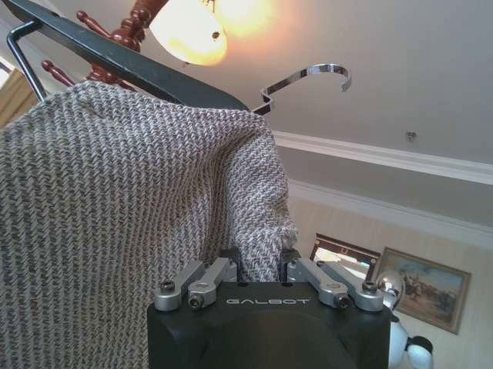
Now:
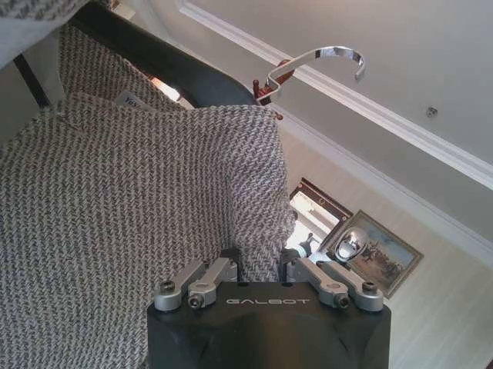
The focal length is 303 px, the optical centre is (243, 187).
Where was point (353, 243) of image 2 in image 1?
[391, 289]
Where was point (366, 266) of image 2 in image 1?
[416, 304]
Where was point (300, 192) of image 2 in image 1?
[320, 248]
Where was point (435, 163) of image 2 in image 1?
[437, 179]
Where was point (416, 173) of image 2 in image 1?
[423, 194]
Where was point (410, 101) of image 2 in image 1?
[387, 133]
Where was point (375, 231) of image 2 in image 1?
[410, 263]
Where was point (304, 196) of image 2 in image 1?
[326, 251]
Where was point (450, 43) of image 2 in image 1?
[398, 77]
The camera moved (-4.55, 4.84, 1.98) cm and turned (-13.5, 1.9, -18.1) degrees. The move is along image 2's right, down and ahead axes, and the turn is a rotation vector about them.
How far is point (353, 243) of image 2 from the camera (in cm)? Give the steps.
In image 1: (391, 289)
Lens distortion: small
With the camera's turn undone = (391, 289) rotated by (13.5, -1.9, 18.1) degrees = (345, 250)
Disparity in x = 345 - 353 = -8 px, too small to triangulate
Estimated depth ~ 169.8 cm
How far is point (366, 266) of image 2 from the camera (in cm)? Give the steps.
In image 1: (416, 304)
Lens distortion: small
With the camera's turn undone = (416, 304) rotated by (13.5, -1.9, 18.1) degrees = (361, 268)
Disparity in x = 361 - 366 = -5 px, too small to triangulate
Estimated depth ~ 334.2 cm
